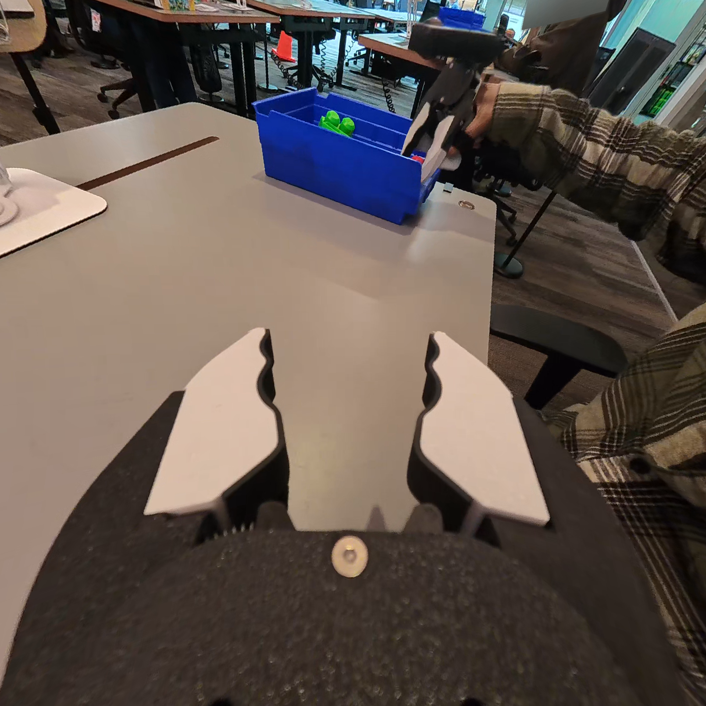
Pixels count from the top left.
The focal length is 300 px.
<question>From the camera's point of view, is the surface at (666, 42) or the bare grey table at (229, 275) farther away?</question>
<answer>the surface at (666, 42)</answer>
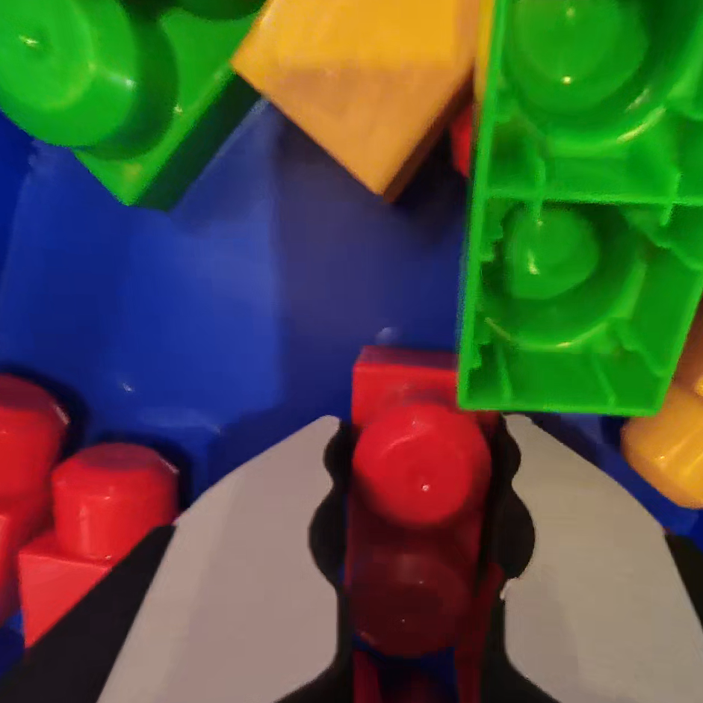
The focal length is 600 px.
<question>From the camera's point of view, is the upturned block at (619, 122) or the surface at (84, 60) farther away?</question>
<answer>the surface at (84, 60)</answer>
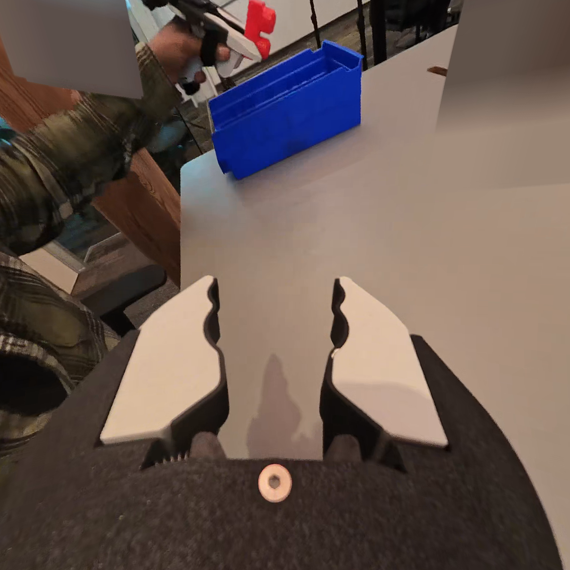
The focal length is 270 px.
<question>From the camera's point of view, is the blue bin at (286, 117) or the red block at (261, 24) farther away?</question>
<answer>the blue bin</answer>
